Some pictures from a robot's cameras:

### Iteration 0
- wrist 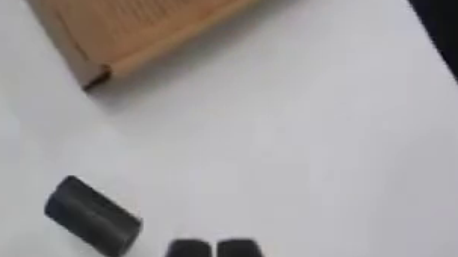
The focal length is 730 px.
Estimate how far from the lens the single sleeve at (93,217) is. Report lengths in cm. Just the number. 29.9

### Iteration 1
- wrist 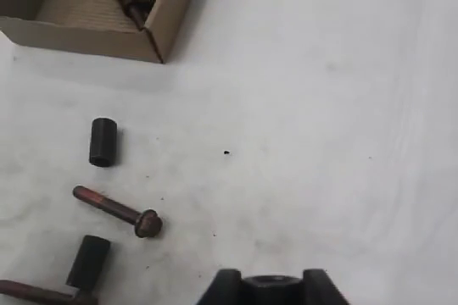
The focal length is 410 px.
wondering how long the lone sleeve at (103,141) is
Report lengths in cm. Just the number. 3.8
